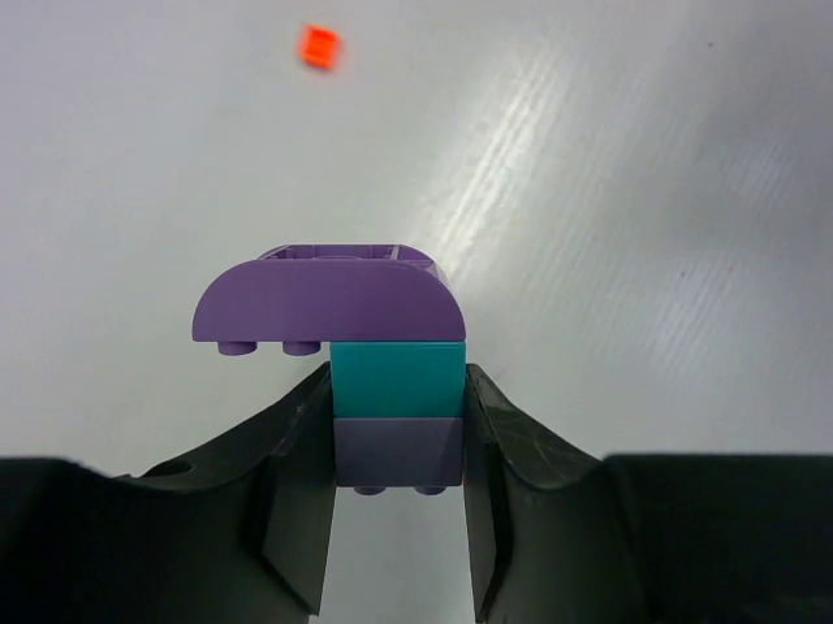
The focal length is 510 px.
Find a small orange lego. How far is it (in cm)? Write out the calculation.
Location: (319, 42)
Edge pixels: (301, 43), (337, 52)
Size in the image = √((337 − 301)² + (52 − 43)²) = 37 px
Physical size ≈ 2.0 cm
Depth = focal length × physical size ÷ size in the image = 510 × 2.0 ÷ 37 = 27.6 cm
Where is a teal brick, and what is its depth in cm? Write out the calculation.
Location: (383, 380)
Edge pixels: (332, 380), (464, 380)
Size in the image = 464 − 332 = 132 px
Physical size ≈ 3.1 cm
Depth = focal length × physical size ÷ size in the image = 510 × 3.1 ÷ 132 = 12.0 cm
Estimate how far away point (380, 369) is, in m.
0.119
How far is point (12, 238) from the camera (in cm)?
26.9
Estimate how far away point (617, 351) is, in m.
0.260
